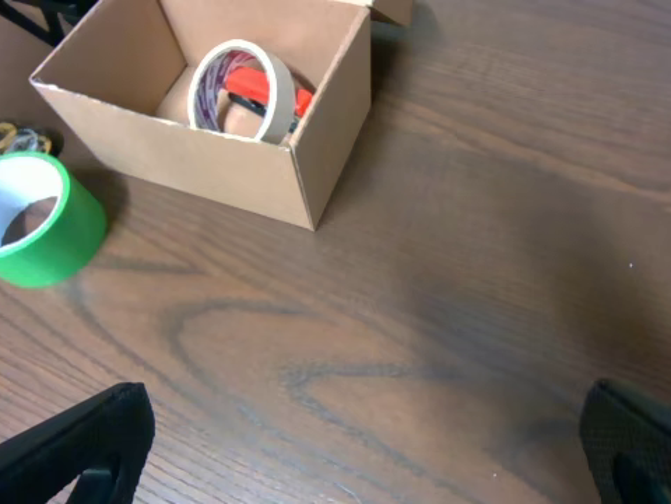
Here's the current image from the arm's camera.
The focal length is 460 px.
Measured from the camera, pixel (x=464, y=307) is 314 millimeters away.
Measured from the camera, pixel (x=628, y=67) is 401 millimeters away.
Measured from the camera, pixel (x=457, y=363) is 298 millimeters away.
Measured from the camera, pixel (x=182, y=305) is 334 millimeters away.
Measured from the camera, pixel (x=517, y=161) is 364 millimeters away.
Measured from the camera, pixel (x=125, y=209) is 376 millimeters away.
